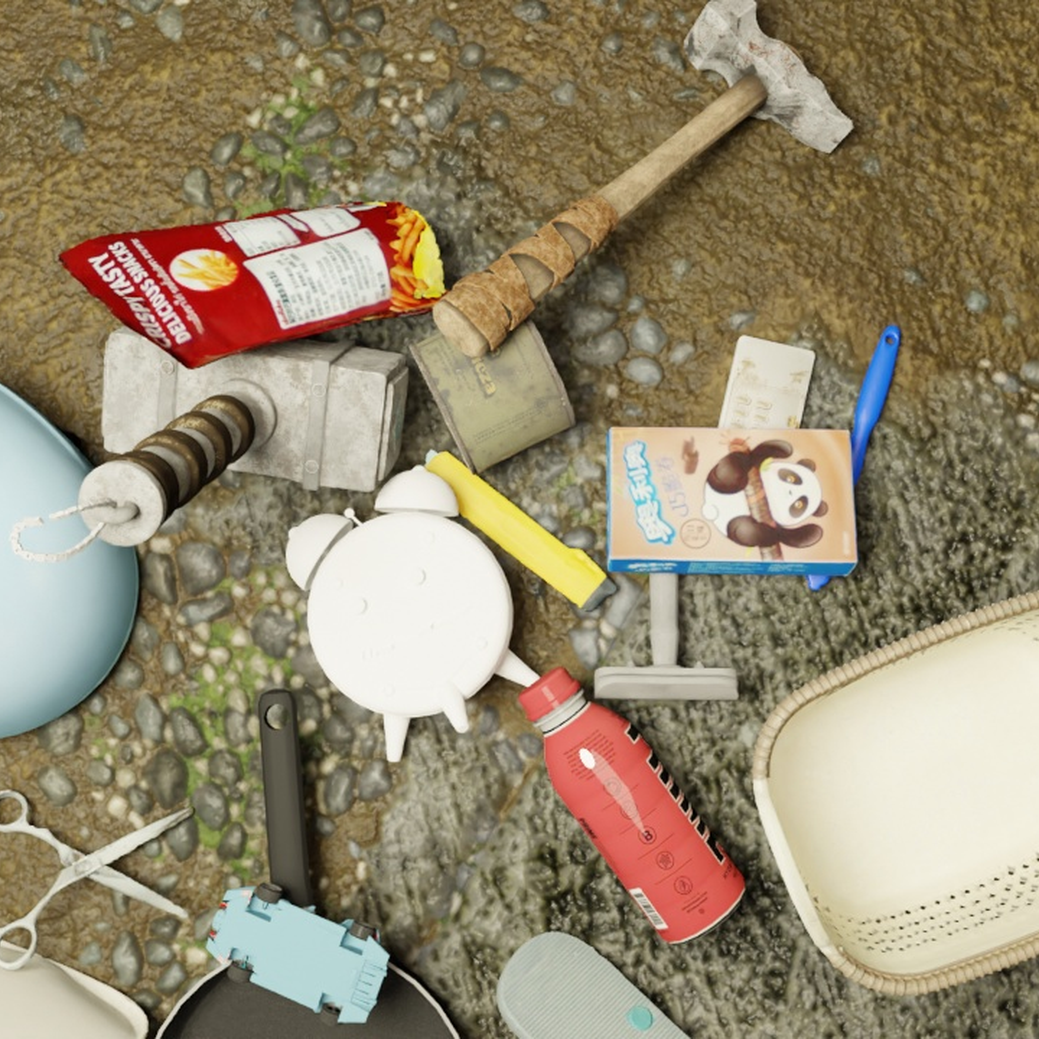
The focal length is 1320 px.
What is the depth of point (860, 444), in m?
0.848
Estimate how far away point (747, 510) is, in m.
0.806
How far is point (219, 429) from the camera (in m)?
0.673
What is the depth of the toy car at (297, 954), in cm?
78.3
